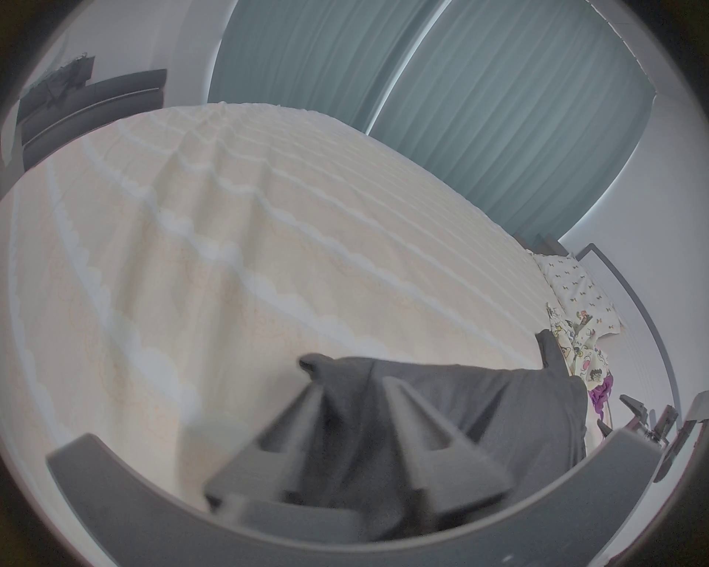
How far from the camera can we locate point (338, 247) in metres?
0.17

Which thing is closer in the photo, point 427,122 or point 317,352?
point 317,352

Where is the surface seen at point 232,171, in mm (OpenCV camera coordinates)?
(-137, -127, 176)

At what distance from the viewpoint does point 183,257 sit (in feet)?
0.32

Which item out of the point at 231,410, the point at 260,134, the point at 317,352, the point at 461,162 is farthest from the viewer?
the point at 461,162

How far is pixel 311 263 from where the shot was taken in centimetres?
14.7

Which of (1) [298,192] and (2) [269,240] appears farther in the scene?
(1) [298,192]

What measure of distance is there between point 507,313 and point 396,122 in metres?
1.38

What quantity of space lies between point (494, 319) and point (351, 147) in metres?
0.55

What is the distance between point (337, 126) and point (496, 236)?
830 mm

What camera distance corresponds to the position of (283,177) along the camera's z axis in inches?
8.31

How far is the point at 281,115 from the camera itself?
46.5 centimetres

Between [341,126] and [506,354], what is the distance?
0.98m

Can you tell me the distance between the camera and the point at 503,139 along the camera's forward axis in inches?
34.84

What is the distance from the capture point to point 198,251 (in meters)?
0.11

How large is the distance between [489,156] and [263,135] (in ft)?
4.76

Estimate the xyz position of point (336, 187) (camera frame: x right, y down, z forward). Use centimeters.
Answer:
(-2.3, -13.6, 25.3)

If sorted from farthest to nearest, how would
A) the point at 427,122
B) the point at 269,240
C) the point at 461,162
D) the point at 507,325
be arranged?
the point at 461,162
the point at 427,122
the point at 507,325
the point at 269,240

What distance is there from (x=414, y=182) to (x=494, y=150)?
109.5 cm

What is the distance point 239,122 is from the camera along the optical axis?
0.965ft

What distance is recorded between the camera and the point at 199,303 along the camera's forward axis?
89 millimetres

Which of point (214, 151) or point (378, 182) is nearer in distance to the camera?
point (214, 151)

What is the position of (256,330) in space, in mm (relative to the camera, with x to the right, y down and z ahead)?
(-54, 26, 98)
